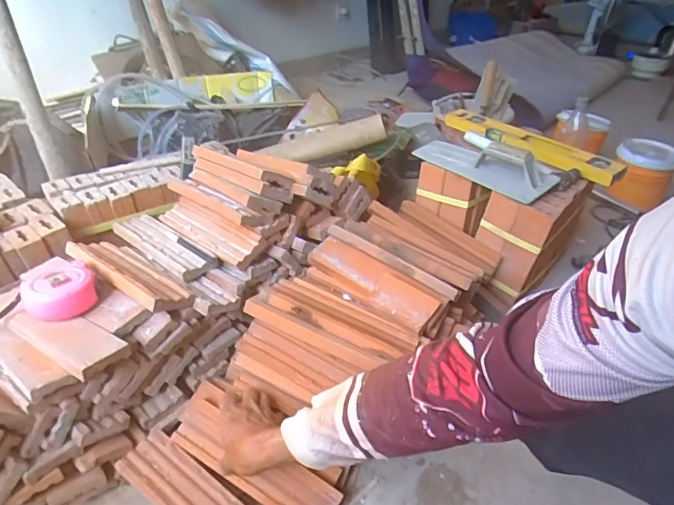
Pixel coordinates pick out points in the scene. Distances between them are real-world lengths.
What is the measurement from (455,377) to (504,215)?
1.740 feet

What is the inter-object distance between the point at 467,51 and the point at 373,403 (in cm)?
228.1

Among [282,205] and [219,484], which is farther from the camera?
[282,205]

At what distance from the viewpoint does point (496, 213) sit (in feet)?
2.76

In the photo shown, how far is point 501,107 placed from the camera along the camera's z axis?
4.666ft

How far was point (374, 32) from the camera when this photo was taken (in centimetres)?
213.7

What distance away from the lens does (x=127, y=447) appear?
0.61 m

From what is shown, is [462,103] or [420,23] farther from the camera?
[420,23]

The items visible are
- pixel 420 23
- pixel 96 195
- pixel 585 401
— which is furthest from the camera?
pixel 420 23

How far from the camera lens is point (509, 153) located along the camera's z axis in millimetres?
812

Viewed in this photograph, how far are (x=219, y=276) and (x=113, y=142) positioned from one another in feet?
2.44

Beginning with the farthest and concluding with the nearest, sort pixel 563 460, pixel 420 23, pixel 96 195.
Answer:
pixel 420 23
pixel 96 195
pixel 563 460

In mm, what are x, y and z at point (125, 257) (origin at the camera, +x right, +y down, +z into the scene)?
(-327, 8, 724)

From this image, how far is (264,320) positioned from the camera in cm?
65.7

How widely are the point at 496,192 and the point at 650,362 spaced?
1.981 ft

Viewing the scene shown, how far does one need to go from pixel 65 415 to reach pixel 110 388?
0.05 meters

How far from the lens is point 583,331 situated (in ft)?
0.93

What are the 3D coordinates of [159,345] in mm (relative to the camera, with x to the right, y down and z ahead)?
(-236, 125, 620)

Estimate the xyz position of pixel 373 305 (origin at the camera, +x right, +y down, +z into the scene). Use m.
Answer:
(0.056, 0.079, 0.677)

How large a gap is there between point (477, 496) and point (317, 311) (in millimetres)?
342

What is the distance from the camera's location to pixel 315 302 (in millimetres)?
675

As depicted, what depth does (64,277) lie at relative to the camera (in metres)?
0.62

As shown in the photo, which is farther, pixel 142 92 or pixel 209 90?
pixel 209 90
